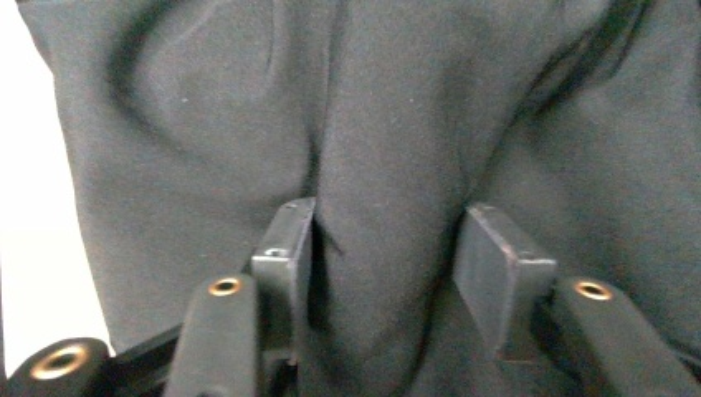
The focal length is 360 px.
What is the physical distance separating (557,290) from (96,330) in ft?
0.374

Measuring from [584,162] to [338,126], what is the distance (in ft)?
0.240

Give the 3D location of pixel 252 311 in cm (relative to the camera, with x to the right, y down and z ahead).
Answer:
(-1.7, 1.9, 6.1)

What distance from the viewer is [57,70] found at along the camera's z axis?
119 millimetres

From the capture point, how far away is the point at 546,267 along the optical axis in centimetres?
7.0

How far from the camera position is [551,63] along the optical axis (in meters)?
0.103

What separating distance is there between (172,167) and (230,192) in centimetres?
2.1

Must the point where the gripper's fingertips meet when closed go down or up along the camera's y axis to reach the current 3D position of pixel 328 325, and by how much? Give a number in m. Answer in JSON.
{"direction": "down", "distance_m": 0.026}

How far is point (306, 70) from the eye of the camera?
0.359 feet

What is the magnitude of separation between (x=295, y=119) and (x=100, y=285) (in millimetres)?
73

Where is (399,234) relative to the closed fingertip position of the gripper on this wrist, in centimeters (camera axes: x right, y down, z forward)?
(0.4, 0.2, -2.2)

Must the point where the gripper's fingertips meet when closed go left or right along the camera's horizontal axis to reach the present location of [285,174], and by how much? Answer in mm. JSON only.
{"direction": "left", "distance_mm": 28}

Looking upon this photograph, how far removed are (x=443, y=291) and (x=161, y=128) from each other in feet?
0.328

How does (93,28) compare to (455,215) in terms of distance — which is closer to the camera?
(455,215)

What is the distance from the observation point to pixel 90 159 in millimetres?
106

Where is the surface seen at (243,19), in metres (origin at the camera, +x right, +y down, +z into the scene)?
(-0.034, -0.057, 0.114)

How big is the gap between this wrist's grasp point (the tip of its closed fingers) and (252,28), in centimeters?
7.3

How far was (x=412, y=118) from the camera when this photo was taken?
0.088m

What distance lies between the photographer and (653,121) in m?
0.102

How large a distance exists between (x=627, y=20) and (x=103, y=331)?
17.1cm

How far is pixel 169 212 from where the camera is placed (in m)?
0.105

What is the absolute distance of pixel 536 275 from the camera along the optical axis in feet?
0.231

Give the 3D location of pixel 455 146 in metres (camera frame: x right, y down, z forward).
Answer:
(0.028, -0.014, 0.094)

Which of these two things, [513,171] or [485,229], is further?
[513,171]
